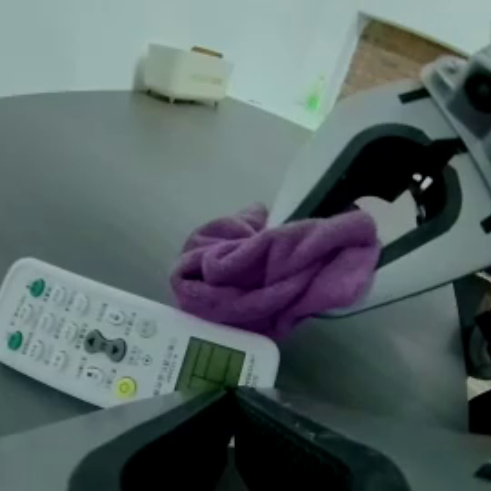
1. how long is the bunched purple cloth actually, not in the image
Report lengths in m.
0.083 m.
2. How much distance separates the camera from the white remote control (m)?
0.106 m.
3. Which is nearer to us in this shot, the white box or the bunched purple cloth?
The bunched purple cloth.
